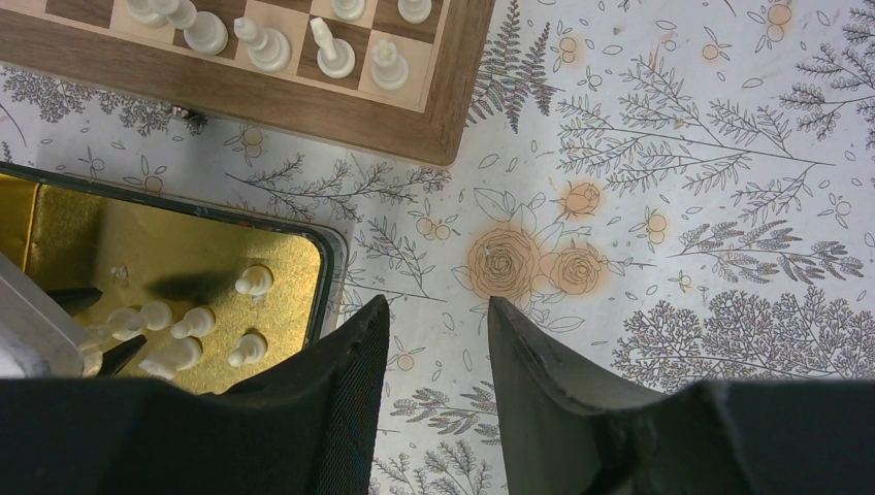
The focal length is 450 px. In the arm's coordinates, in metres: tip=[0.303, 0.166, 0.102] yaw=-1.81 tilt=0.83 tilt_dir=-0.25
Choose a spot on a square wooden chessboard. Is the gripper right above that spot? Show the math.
Square wooden chessboard: at (77, 40)
Spot straight below the gripper: (440, 277)
Offset right in the image ≈ -0.173 m
Offset up in the image ≈ 0.120 m
Image right, in the arm's axes = (cos(yaw), sin(yaw)) = (cos(-1.81), sin(-1.81)) = (-0.237, -0.972)
Image up, in the arm's axes = (-sin(yaw), cos(yaw)) = (0.972, -0.237)
Move = offset right × image right + offset up × image up = -0.173 × (-0.237, -0.972) + 0.120 × (0.972, -0.237) = (0.158, 0.140) m
Goal = tip + move = (0.303, 0.166) + (0.158, 0.140) = (0.461, 0.306) m
Distance to move = √(0.158² + 0.140²) = 0.211 m
Lined up (within 0.02 m)? 0.211 ≥ 0.02, so no
